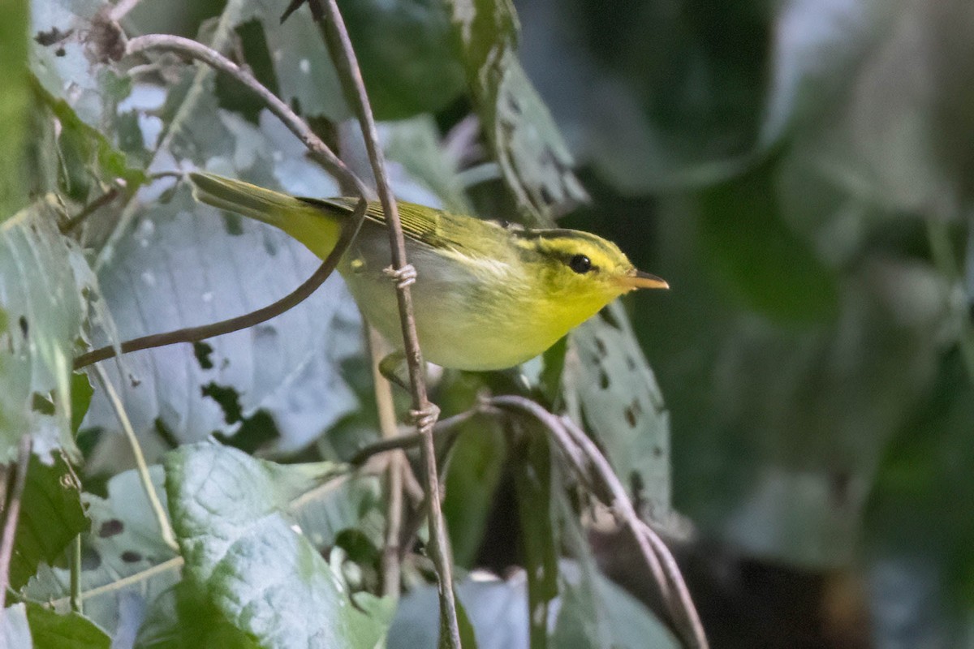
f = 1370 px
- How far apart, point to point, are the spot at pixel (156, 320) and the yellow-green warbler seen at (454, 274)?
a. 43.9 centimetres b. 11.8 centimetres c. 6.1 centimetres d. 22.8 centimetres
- c
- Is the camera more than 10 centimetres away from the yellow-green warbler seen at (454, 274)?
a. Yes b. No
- a
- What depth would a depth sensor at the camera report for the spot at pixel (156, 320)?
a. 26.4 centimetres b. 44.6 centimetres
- a
